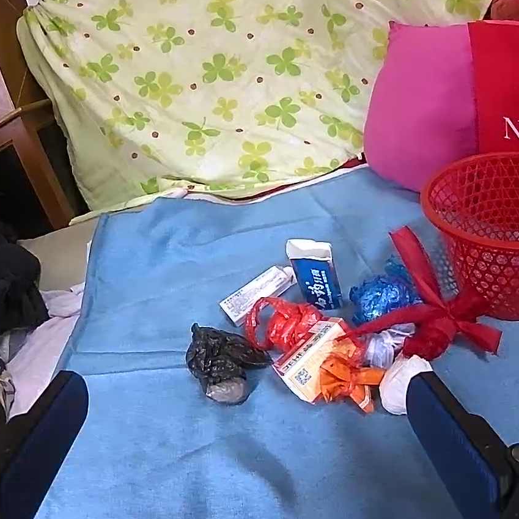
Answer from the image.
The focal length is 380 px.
Find the true width of the crumpled black plastic bag at (218,360). No need to be exact. -> 8 cm
Estimate how far from the lens the light blue terry cloth at (183,458) is. No need to be exact. -> 36 cm
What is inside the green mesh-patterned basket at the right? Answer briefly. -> The basket is red, not green, and no contents are clearly visible.
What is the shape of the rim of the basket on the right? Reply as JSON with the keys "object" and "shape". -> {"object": "basket rim", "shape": "round"}
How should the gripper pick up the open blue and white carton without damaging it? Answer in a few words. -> Grip its sides gently to avoid crushing it.
